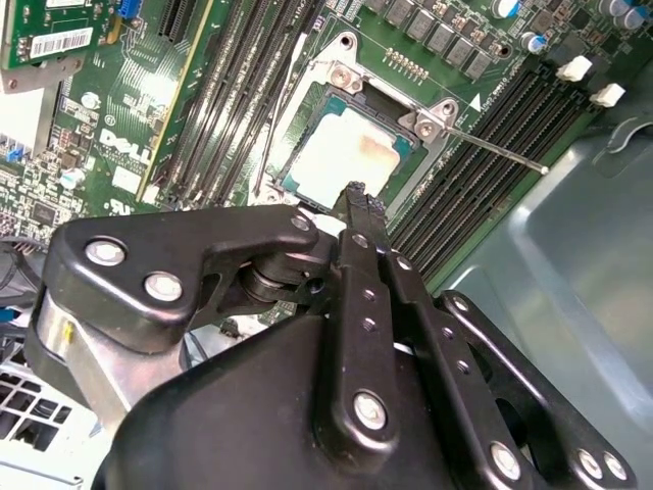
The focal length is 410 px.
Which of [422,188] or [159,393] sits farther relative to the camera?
[422,188]

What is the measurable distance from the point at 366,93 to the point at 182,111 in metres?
0.083

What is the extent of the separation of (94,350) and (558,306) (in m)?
0.168

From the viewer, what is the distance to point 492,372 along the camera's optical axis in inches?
4.12

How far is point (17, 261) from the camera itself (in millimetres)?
242

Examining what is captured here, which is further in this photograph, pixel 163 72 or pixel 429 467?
pixel 163 72

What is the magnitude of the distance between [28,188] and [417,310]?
22.5cm

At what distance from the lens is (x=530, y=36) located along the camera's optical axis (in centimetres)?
16.9

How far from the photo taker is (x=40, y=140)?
0.198 m

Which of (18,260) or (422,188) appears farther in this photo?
(18,260)

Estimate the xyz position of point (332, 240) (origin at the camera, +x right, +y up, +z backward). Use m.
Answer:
(0.002, 0.001, -0.124)

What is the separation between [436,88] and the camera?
0.184 metres

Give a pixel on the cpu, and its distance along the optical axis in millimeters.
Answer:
(342,153), 194 millimeters

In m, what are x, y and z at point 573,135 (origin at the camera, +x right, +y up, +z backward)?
(0.120, 0.052, -0.193)

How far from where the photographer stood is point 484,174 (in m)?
0.205

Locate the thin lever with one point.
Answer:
[500, 152]

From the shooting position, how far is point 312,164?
19.8 cm

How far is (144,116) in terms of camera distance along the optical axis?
195 mm

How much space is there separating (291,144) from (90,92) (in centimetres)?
9.8
